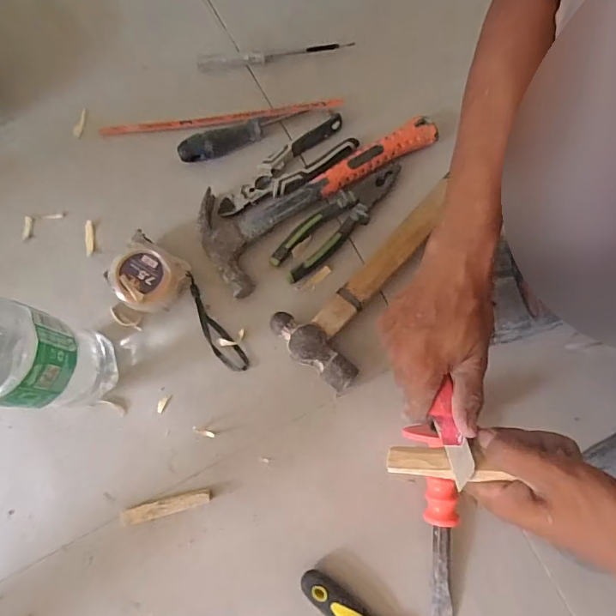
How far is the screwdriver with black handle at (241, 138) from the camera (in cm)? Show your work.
Edge pixels: (178, 144), (306, 112)
True span across the view ≈ 16.3 cm
Apparent span = √((306 - 178)² + (144 - 112)²) = 132 px
Focal length ≈ 480 px
Depth = focal length · true span / apparent span = 480 · 16.3 / 132 = 59.3 cm
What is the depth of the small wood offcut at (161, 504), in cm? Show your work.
Edge pixels: (121, 518), (212, 495)
True span across the view ≈ 9.7 cm
Apparent span = √((212 - 121)² + (518 - 495)²) = 94 px
Depth = focal length · true span / apparent span = 480 · 9.7 / 94 = 49.5 cm
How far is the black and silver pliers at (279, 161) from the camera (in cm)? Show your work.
Edge pixels: (216, 208), (343, 123)
True span across the view ≈ 18.4 cm
Apparent span = √((343 - 216)² + (208 - 123)²) = 153 px
Depth = focal length · true span / apparent span = 480 · 18.4 / 153 = 57.7 cm
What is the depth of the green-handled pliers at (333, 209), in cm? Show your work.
Edge pixels: (288, 275), (400, 170)
True span across the view ≈ 18.2 cm
Apparent span = √((400 - 288)² + (275 - 170)²) = 154 px
Depth = focal length · true span / apparent span = 480 · 18.2 / 154 = 56.7 cm
